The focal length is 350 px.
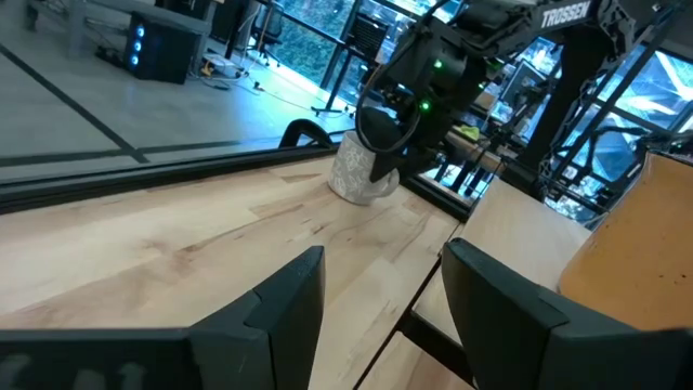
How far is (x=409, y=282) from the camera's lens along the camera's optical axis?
438mm

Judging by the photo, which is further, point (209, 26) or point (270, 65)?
point (270, 65)

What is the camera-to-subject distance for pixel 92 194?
321mm

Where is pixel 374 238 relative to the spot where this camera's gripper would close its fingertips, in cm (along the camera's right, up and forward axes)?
(2.4, -3.8, 39.0)

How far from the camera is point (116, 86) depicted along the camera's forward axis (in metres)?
2.36

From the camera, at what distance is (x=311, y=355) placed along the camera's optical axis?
87mm

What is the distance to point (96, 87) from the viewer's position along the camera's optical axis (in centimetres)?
221.0

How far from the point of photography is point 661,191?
17.7 centimetres

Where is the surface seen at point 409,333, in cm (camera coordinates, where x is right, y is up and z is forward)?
(2.5, -5.5, 14.3)

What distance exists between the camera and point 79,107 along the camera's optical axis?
6.254 feet

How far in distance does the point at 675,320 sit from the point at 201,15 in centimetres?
352.4

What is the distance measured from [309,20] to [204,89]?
5.821ft

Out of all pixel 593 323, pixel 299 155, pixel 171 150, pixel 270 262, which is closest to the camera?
pixel 593 323

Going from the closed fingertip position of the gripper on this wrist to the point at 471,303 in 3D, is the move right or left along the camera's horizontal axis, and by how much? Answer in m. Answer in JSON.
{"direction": "right", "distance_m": 0.019}

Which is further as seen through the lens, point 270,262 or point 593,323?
point 270,262

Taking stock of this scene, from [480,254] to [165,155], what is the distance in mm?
2078

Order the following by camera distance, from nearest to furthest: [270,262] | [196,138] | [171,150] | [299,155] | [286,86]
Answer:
[270,262]
[299,155]
[171,150]
[196,138]
[286,86]

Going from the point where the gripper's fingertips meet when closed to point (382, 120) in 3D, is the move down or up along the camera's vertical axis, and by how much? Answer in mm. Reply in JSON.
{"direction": "up", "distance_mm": 117}

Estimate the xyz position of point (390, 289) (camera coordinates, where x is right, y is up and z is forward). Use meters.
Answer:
(0.047, -0.105, 0.406)

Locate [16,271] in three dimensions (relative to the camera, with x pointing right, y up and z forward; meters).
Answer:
(-0.223, -0.049, 0.233)

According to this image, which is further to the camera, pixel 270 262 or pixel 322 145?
pixel 322 145

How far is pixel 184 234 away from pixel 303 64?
4355 millimetres

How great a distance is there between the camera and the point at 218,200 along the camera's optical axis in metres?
0.41

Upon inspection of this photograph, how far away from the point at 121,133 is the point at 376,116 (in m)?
1.92

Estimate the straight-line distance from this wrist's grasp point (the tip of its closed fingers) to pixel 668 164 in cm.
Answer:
17.1

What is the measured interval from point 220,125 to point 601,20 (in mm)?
2492

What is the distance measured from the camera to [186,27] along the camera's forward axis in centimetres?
273.3
